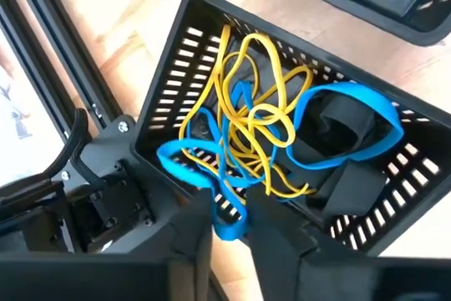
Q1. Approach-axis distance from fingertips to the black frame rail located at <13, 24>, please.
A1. The black frame rail located at <13, 24> is 0.207 m ahead.

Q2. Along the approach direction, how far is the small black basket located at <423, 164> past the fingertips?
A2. Close to 0.025 m.

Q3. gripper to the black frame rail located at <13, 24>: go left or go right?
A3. Left!

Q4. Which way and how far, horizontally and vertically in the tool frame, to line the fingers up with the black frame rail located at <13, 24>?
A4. Aligning the claw with the black frame rail located at <13, 24> in the gripper's own frame takes 0.206 m left and 0.086 m up.

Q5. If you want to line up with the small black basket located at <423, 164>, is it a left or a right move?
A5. That's right.

